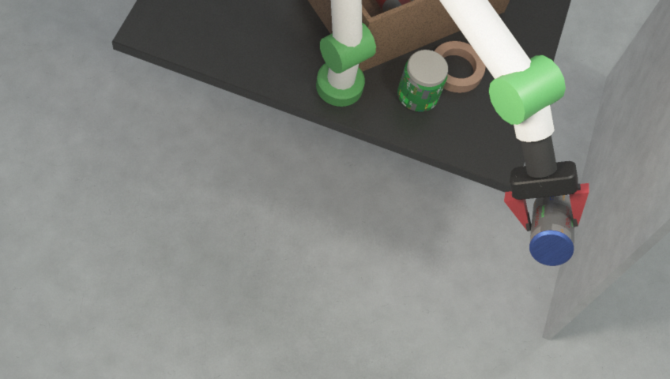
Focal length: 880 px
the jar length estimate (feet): 0.4
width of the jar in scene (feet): 0.3
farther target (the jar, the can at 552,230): jar
